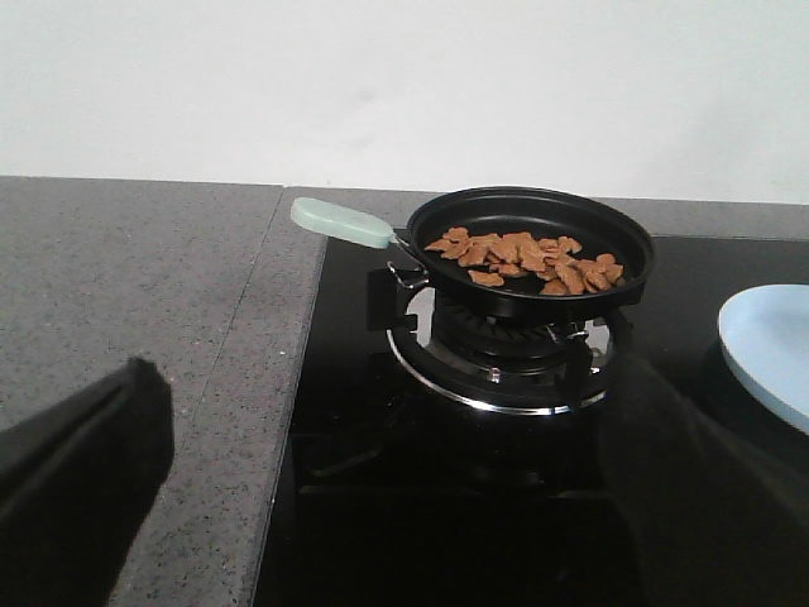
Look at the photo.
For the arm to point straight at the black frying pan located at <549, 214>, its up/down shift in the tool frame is 2in down.
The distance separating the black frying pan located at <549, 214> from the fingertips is 16in.
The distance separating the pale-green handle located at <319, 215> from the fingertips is 10in.
